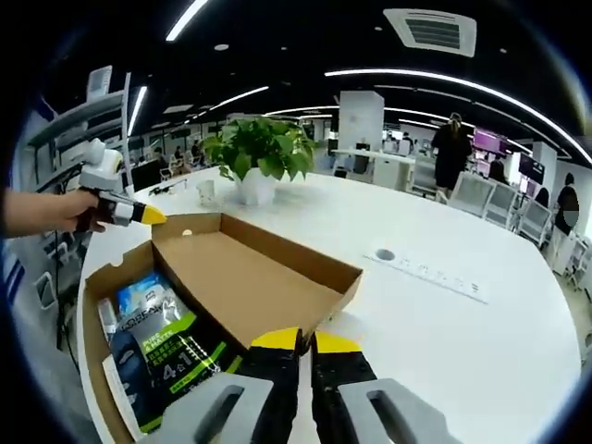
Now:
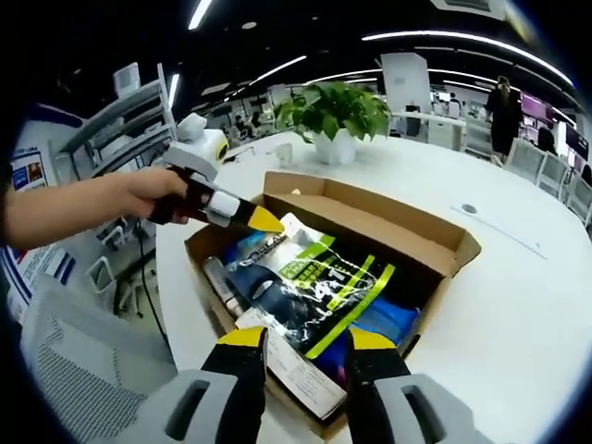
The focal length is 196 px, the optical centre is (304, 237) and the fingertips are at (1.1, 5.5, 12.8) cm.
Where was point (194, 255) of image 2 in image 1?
[92, 295]
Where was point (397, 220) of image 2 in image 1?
[291, 264]
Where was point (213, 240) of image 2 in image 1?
[108, 281]
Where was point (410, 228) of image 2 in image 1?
[302, 273]
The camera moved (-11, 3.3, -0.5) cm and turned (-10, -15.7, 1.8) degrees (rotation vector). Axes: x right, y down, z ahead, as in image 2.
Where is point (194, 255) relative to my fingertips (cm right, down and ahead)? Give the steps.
Match in image 1: (92, 295)
Lens distortion: too large to triangulate
Depth by eye ≈ 26.0 cm
Right of the camera ≈ -16.5 cm
Down from the camera ≈ 2.7 cm
Offset = (right, down, depth) - fingertips = (-16.5, 2.7, 26.0) - (1.1, 5.5, 12.8) = (-17.6, -2.8, 13.2) cm
Between the fingers? no
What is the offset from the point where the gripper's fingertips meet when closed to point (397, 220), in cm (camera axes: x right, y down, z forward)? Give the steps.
Match in image 1: (291, 264)
Lens distortion: too large to triangulate
Depth by eye ≈ 30.3 cm
Right of the camera ≈ 15.5 cm
Down from the camera ≈ -2.9 cm
Offset = (right, down, depth) - fingertips = (15.5, -2.9, 30.3) - (1.1, 5.5, 12.8) = (14.4, -8.4, 17.5) cm
Between the fingers? no
